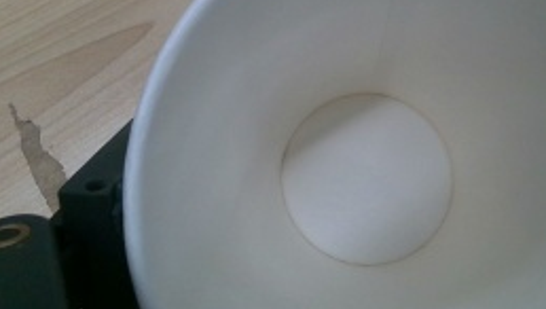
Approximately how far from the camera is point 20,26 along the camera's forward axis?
159mm

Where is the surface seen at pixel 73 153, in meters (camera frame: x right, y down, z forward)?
(-0.064, -0.001, 0.154)

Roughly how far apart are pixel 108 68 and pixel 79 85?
0.011 meters

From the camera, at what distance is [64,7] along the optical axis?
6.27 inches

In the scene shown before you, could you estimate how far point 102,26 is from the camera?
158 millimetres

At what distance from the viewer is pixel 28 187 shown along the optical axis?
0.153 m

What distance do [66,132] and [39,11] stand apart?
43mm

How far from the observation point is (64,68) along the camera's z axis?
157 millimetres

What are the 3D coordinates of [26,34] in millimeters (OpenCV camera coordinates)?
(-82, -40, 159)

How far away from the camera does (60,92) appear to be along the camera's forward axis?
0.512ft

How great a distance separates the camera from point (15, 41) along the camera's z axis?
15.9cm

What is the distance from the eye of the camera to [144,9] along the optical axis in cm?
15.9

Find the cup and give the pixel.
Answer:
(371, 178)
